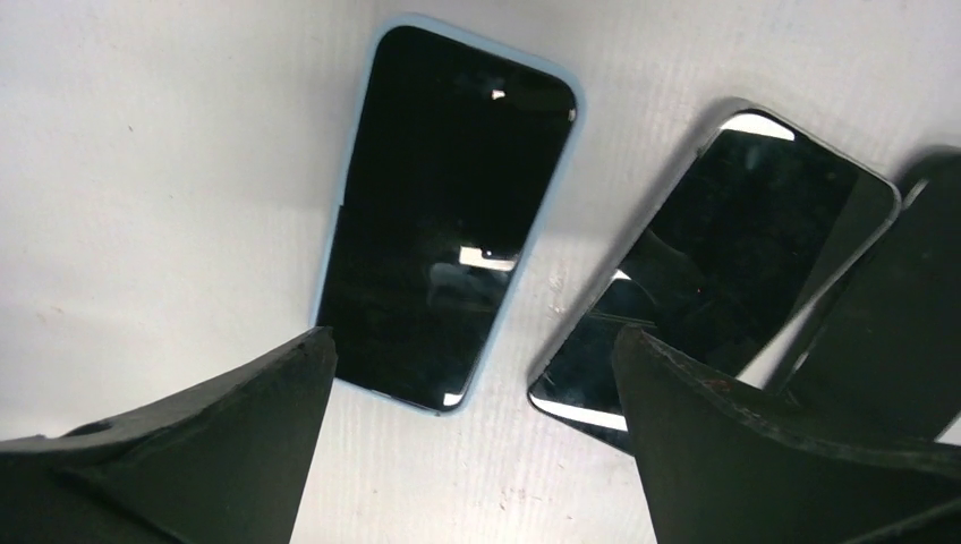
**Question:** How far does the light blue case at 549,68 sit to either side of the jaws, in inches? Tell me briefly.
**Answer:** From here, 1 inch to the right.

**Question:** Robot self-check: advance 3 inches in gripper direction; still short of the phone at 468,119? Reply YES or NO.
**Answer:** NO.

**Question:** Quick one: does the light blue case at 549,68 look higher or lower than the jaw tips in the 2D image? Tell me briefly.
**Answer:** In the 2D image, the light blue case at 549,68 appears higher than the jaw tips.

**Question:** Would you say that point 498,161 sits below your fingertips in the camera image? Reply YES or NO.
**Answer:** NO.

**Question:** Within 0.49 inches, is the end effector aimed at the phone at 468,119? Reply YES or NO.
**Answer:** NO.

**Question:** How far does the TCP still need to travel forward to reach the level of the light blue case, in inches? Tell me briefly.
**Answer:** 3 inches along the approach axis.

